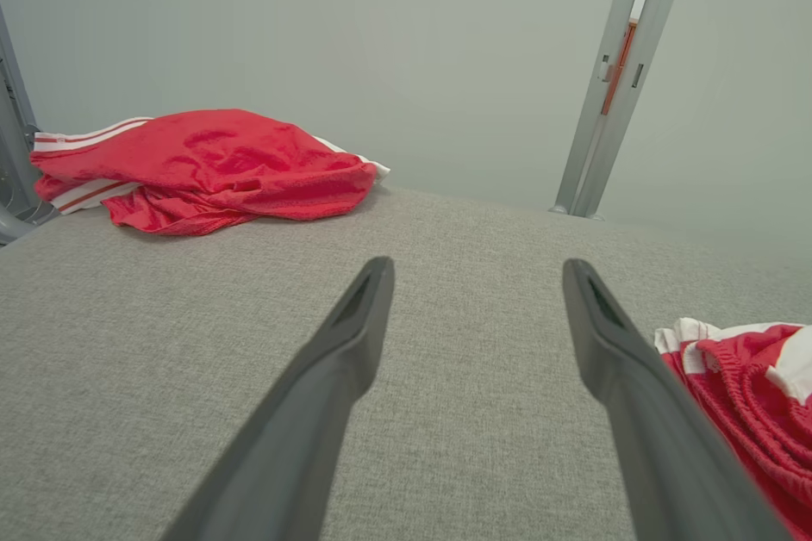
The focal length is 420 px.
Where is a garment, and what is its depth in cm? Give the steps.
Position in the image: (187, 173)
Opposite edges: (37, 192), (352, 154)
Size in pixels = √((352 − 37)² + (192 − 154)²) = 317 px
True size ≈ 26.2 cm
Depth = focal length × true size ÷ size in pixels = 420 × 26.2 ÷ 317 = 34.7 cm
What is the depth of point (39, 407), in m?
0.190
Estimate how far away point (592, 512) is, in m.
0.187
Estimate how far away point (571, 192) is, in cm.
75.8
